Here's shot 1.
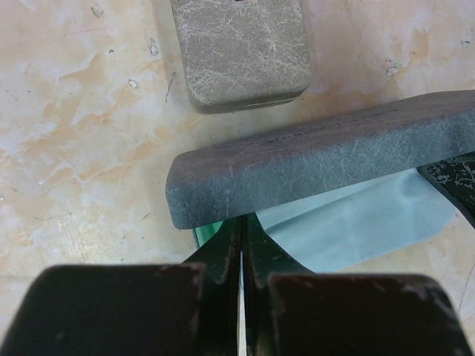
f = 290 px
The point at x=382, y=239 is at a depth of 6.8 in.
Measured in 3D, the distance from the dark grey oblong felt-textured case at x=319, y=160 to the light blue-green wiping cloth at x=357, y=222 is 3.3 in.
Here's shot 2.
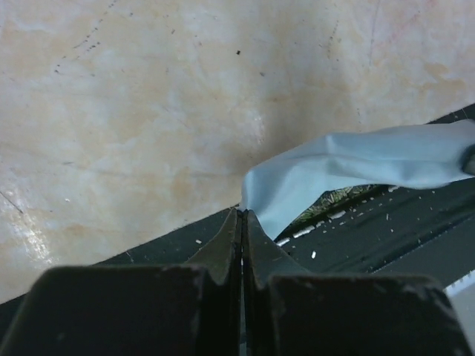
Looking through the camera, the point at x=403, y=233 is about 10.3 in away.
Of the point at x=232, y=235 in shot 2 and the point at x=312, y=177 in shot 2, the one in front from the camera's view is the point at x=232, y=235 in shot 2.
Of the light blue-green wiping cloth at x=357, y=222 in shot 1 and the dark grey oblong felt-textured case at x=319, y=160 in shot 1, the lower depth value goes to the dark grey oblong felt-textured case.
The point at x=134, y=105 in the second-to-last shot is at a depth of 6.9 in.
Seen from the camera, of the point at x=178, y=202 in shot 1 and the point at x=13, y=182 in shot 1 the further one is the point at x=13, y=182 in shot 1.
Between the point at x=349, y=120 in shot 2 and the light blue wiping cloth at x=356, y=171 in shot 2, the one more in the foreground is the light blue wiping cloth at x=356, y=171 in shot 2.
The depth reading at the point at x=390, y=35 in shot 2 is 9.8 in.
